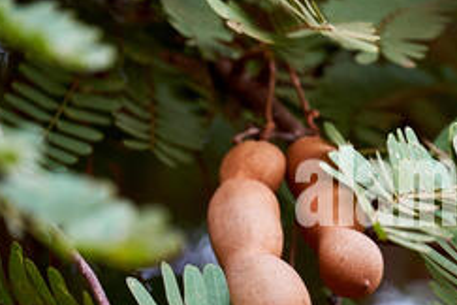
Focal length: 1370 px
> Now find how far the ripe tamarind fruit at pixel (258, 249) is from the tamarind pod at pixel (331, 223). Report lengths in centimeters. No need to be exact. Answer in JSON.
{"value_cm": 3}
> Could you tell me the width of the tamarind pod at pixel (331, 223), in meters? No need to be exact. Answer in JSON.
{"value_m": 0.02}
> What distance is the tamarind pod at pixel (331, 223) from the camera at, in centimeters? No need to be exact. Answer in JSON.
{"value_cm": 50}
